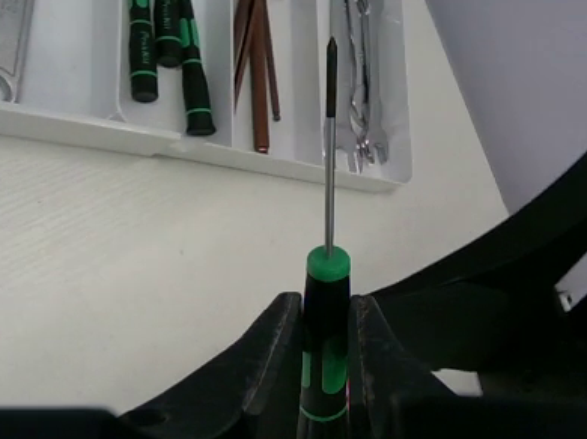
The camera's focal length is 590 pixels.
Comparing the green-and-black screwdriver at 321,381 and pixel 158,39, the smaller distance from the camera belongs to the green-and-black screwdriver at 321,381.
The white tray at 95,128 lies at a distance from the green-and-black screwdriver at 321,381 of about 0.23 m.
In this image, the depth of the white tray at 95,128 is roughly 0.33 m.
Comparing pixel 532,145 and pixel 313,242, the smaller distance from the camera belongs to pixel 313,242.
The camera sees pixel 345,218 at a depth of 0.49 m.
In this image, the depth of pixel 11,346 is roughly 0.32 m.
